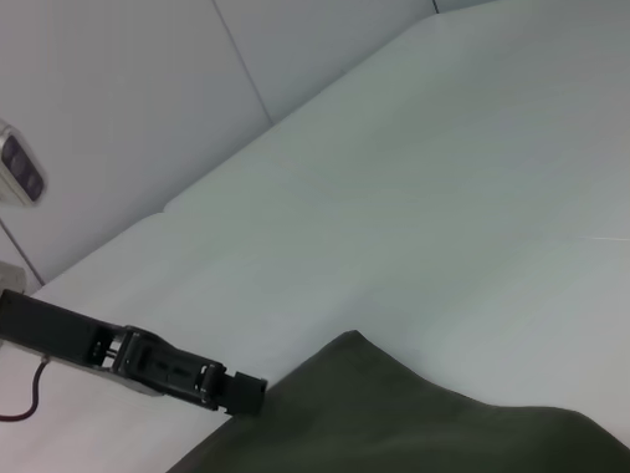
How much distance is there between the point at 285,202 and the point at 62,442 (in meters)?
0.330

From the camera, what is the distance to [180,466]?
17.95 inches

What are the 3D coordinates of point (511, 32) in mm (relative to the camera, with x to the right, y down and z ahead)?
(255, -264, 966)

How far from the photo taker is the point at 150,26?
95.6cm

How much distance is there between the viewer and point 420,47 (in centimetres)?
109.6

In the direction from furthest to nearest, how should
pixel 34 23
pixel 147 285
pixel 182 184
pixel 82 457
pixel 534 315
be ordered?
pixel 182 184
pixel 34 23
pixel 147 285
pixel 82 457
pixel 534 315

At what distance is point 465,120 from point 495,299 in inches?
13.37

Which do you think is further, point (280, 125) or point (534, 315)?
point (280, 125)

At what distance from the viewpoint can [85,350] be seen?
0.396m

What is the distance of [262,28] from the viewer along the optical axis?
1.057 meters

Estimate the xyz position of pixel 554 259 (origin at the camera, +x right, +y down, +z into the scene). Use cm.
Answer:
(15.5, 1.5, 48.2)

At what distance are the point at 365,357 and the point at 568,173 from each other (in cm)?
22.9

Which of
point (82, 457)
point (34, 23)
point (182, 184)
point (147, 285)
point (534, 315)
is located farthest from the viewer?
point (182, 184)

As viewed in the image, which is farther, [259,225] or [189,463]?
[259,225]

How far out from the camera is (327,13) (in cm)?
112.0

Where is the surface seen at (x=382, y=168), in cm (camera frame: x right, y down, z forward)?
(6.7, -6.8, 75.2)

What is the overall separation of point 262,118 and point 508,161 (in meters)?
0.512

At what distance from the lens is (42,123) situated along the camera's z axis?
894 millimetres

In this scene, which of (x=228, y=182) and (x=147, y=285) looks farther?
(x=228, y=182)

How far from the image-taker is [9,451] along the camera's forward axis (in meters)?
0.591

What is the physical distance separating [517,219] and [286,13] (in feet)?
2.106

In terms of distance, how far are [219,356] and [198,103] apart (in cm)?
52.8

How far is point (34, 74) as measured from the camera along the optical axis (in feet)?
2.885
